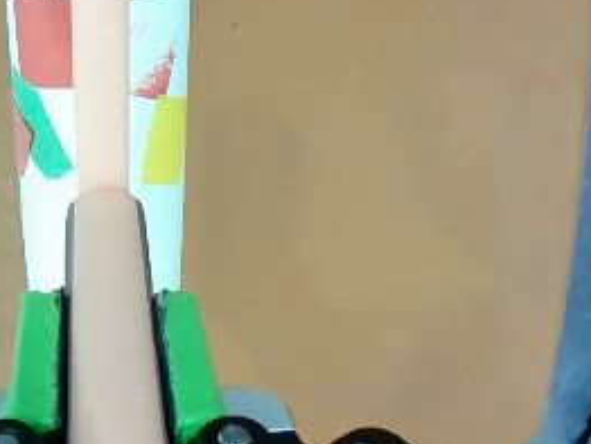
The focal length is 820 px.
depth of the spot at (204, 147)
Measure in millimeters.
410 millimeters
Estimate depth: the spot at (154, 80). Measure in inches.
7.5 inches
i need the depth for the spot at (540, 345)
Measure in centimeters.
50.6 centimeters
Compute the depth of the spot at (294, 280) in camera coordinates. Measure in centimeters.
45.5 centimeters
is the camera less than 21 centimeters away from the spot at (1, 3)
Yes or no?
no
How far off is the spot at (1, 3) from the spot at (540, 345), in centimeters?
37.8 centimeters
